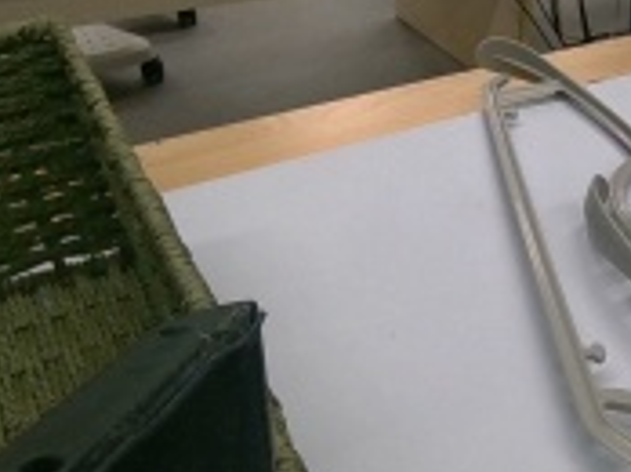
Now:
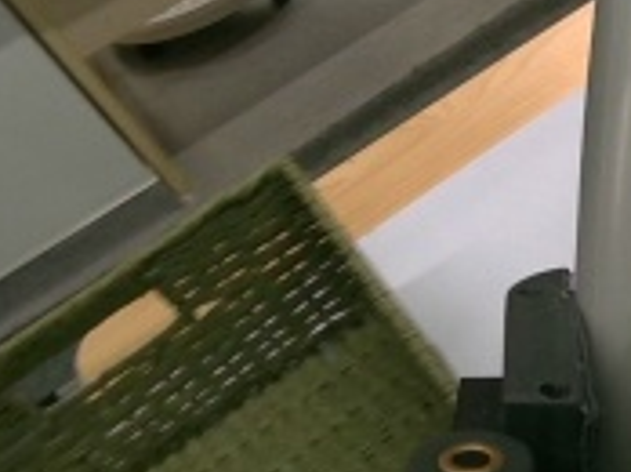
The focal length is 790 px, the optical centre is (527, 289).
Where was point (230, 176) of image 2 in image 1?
hidden
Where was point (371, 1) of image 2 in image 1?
[245, 104]
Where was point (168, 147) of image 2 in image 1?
out of view
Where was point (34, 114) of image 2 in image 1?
out of view
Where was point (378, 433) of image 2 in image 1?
[73, 388]
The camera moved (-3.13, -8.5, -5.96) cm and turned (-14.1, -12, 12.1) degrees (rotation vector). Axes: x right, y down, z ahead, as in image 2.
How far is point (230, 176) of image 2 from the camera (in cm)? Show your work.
In image 1: hidden, so can't triangulate
Depth ≈ 153.1 cm
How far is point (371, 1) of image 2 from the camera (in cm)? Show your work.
In image 1: (245, 104)
Lens distortion: small
Without the rotation = (245, 104) rotated by (14.1, 12, -12.1) degrees = (352, -49)
Disparity in y = -49 - 1 = -50 px
Pixels from centre = -49 - 289 = -338 px
Depth = (focal length * move down - pixels from centre * move ahead) / disparity = (790 * (-8.5) - (-338) * (-5.96)) / (-50) = (-6715 - 2014.48) / (-50) = -8729.48 / (-50) = 174.6 cm
